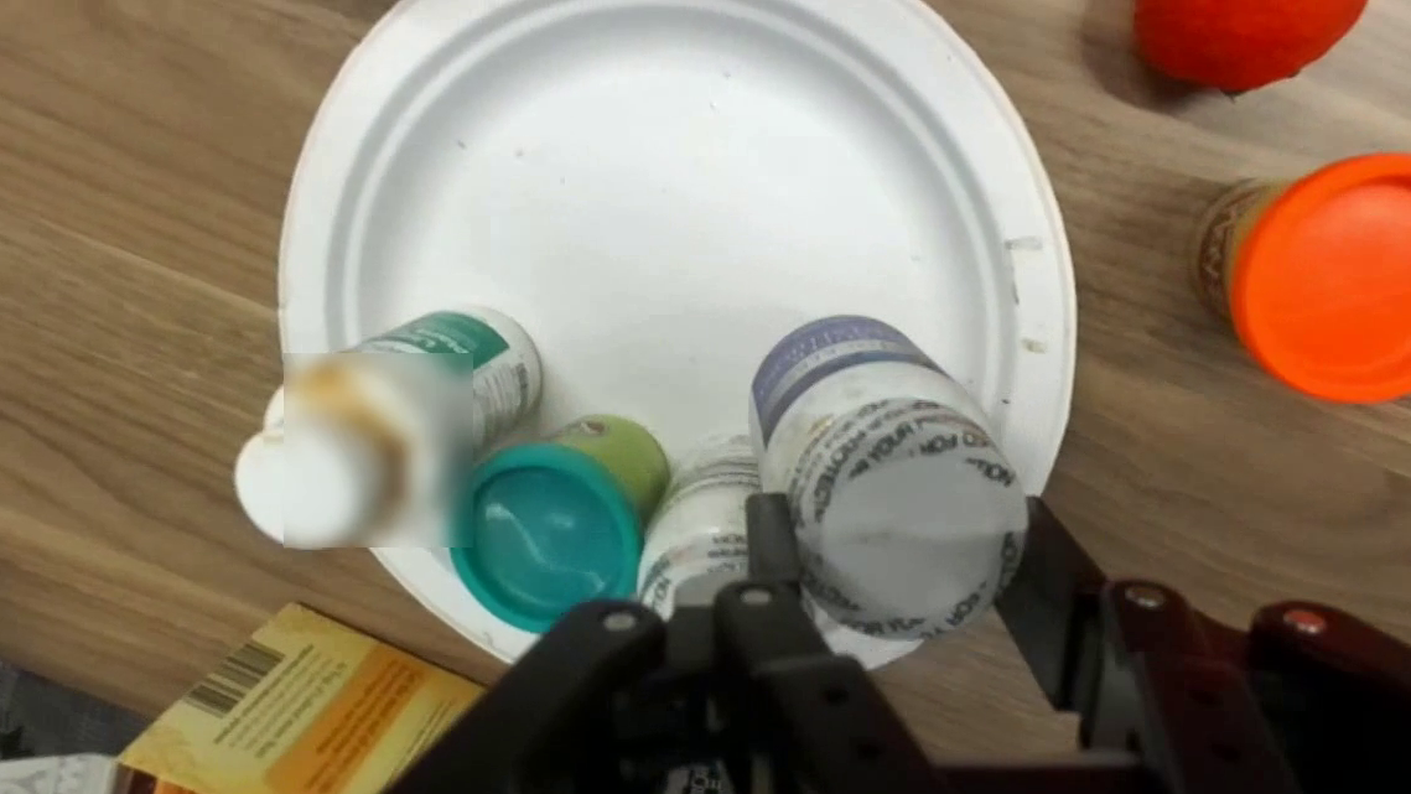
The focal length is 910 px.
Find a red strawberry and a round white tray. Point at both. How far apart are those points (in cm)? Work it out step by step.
Red strawberry: pixel (1231, 31), depth ≈ 19.1 cm
Round white tray: pixel (675, 165), depth ≈ 25.0 cm
Difference in the image plane ≈ 12.1 cm
Depth difference = 25.0 − 19.1 = 5.9 cm
Total distance = √(difference in the image plane² + depth difference²) = √(12.1² + 5.9²) = 13.5 cm
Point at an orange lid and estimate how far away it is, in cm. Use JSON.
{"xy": [1375, 264], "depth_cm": 18.9}
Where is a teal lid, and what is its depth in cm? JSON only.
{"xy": [544, 524], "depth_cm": 23.5}
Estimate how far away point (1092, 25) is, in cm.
22.8
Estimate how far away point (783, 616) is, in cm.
12.1
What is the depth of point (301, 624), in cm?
30.1
